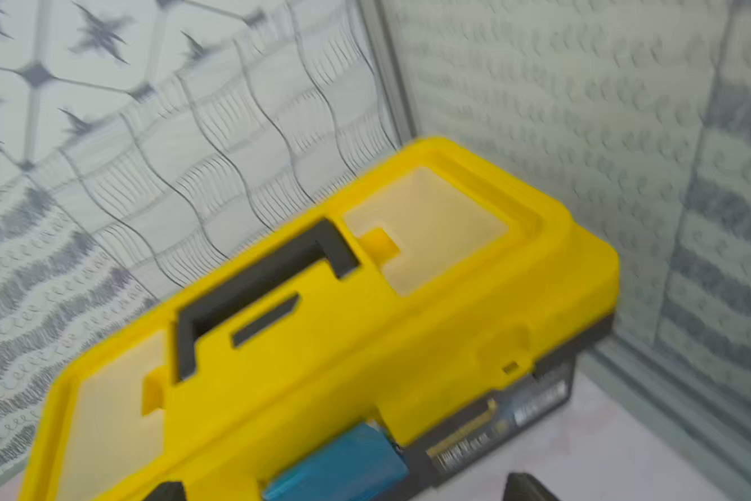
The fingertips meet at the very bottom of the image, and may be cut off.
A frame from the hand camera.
[request] How far away from the fingertips is the blue latch at 335,486? Give it in centimeters. Reply in plain English.
[reply] Measured at the fingertips, my distance to the blue latch at 335,486 is 11.6 cm.
